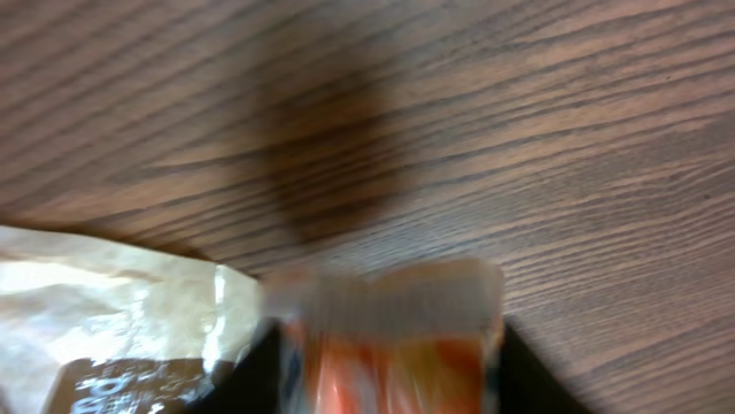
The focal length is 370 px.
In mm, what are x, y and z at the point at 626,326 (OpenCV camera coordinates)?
(128, 59, 184)

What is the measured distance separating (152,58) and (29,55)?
3.8 centimetres

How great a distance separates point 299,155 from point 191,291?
0.07m

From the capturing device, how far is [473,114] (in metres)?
0.14

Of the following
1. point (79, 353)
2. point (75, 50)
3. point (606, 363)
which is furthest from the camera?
point (606, 363)

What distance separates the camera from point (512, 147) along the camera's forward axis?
14.2 cm

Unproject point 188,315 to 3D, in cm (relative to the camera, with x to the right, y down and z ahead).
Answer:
(-7.6, 4.5, 15.6)

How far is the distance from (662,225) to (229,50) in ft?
0.62

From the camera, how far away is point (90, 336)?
0.15 meters

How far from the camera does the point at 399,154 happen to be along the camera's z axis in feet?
0.46

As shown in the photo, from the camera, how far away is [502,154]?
0.14 meters

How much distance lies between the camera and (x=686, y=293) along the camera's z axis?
178 millimetres

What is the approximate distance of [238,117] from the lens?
0.431 ft

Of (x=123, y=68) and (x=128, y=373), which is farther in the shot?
(x=128, y=373)

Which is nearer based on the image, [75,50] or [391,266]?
[75,50]

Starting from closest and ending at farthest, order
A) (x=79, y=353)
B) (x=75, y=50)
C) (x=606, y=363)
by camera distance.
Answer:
(x=75, y=50) → (x=79, y=353) → (x=606, y=363)

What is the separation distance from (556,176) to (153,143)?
6.04 inches

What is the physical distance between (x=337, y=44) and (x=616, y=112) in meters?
0.11

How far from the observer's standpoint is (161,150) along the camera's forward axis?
0.440 ft

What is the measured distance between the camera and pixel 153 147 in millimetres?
133

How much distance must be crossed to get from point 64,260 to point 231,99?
0.305ft

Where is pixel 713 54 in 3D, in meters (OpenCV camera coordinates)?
(0.124, -0.055, 0.133)

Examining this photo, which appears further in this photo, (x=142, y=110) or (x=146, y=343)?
(x=146, y=343)
